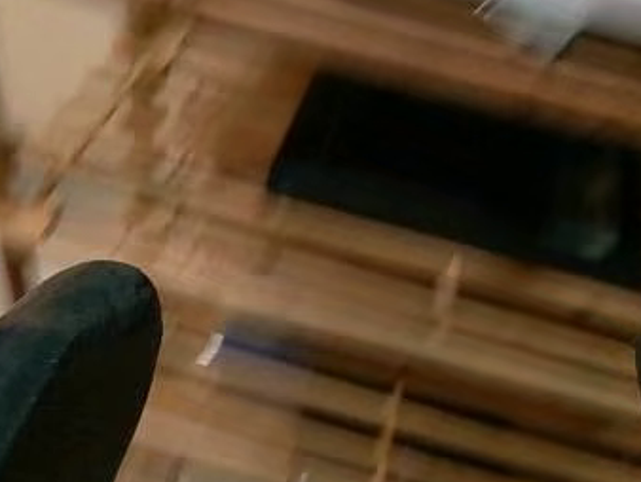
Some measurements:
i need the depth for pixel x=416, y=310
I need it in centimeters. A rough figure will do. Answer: The camera is 47 cm from pixel x=416, y=310.
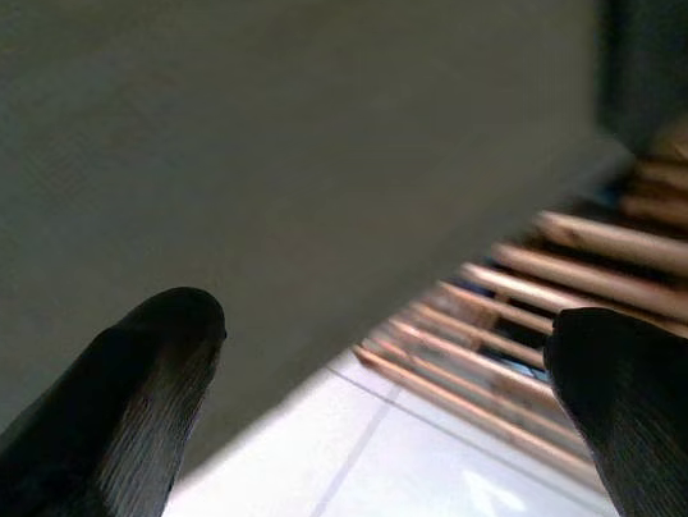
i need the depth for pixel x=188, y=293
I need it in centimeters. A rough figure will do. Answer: The camera is 10 cm from pixel x=188, y=293.
